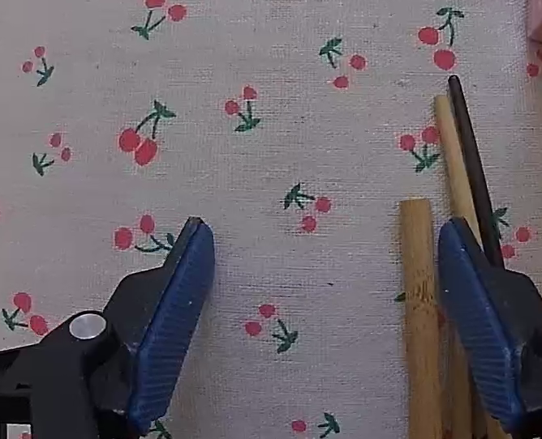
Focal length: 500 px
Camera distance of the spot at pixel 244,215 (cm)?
It's 13.0cm away.
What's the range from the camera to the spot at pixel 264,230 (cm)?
About 12.9cm from the camera.
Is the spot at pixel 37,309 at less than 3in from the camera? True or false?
false
